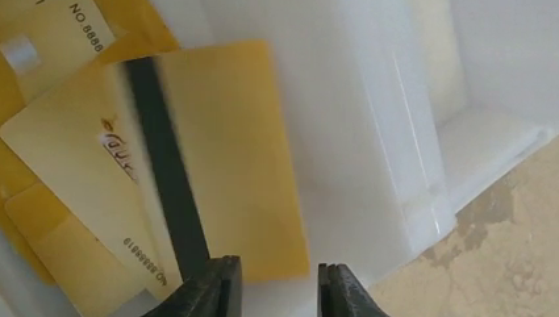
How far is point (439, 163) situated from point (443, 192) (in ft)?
0.034

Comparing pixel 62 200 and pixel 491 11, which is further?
pixel 491 11

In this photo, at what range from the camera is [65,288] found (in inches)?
7.56

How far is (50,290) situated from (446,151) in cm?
17.5

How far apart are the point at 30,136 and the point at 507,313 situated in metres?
0.307

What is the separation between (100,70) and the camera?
18.6 centimetres

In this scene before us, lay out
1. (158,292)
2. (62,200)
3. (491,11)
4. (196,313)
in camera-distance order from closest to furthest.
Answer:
(196,313), (62,200), (158,292), (491,11)

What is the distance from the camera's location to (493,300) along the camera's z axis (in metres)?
0.348

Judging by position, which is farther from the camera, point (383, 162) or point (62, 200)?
point (62, 200)

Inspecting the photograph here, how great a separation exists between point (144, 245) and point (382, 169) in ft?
0.299

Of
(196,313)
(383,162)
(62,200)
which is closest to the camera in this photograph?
(196,313)

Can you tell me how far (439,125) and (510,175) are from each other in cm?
8.0

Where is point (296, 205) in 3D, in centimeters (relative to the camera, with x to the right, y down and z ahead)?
(0.6, 1.6, 19.1)

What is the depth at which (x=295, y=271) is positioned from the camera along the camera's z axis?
200 millimetres

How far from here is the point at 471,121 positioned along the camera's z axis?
0.277 meters

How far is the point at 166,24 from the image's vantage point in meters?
0.199

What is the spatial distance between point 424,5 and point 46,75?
0.555 ft

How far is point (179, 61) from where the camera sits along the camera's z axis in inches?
7.23

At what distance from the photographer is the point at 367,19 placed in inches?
5.92

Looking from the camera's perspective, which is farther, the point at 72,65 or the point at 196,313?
the point at 72,65

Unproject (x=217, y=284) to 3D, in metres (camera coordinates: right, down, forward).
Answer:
(-0.013, 0.027, 0.120)

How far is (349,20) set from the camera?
14.9 cm

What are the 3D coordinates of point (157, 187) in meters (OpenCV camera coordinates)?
(-0.042, 0.010, 0.198)
